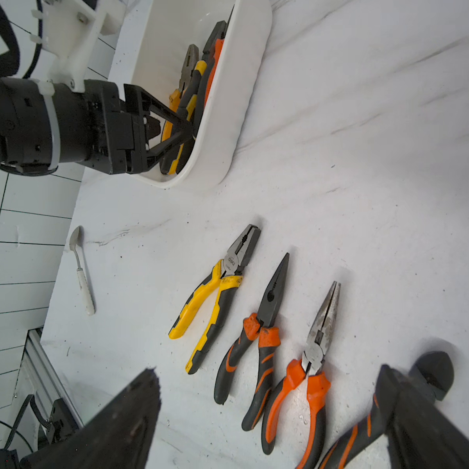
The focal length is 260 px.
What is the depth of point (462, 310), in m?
0.184
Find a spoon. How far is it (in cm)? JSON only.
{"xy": [78, 230], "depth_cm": 50.9}
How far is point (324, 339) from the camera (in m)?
0.218
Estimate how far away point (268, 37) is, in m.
0.306
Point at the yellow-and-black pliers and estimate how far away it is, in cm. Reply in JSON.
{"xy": [224, 279], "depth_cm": 28.4}
